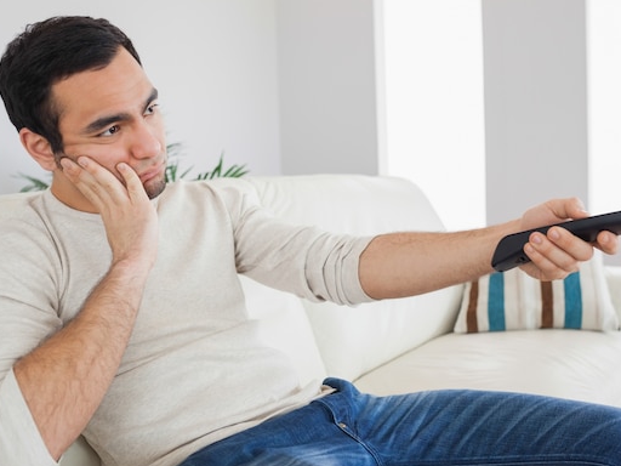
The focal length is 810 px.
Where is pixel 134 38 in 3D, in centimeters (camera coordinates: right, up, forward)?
(-70, 77, 323)

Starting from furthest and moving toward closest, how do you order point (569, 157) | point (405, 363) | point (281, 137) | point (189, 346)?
point (281, 137), point (569, 157), point (405, 363), point (189, 346)

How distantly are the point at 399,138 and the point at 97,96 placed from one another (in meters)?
3.15

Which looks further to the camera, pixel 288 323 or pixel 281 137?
pixel 281 137

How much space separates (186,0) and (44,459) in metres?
2.83

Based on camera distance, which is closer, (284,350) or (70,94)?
(70,94)

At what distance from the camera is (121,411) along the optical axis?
1270 mm

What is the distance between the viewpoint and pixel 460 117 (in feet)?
13.9

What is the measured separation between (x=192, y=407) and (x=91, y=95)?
535 mm

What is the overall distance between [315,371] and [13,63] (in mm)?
1038

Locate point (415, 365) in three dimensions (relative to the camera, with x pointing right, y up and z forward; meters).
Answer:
(0.29, -0.37, 2.24)

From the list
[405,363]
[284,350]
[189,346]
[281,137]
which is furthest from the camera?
[281,137]

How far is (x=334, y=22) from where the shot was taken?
4.27m

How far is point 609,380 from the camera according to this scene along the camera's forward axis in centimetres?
212

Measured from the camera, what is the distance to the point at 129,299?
1207mm

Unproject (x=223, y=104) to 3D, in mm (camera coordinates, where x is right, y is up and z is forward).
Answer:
(-410, 605, 3832)

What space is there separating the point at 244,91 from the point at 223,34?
321mm

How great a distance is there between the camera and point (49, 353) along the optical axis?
110 centimetres

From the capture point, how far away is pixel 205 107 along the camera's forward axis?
12.1 ft

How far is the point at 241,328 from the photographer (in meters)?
1.41

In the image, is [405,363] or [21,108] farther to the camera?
[405,363]

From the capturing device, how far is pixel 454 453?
1.27 m

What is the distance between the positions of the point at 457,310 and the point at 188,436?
5.51ft
